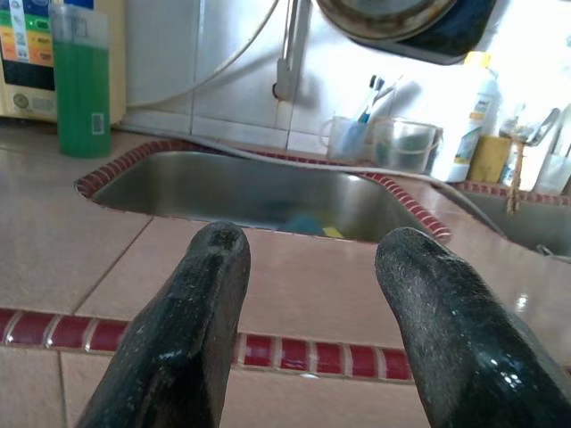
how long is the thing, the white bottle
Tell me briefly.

I'd say 23.0 centimeters.

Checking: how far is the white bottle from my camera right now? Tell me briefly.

Maybe 61.2 centimeters.

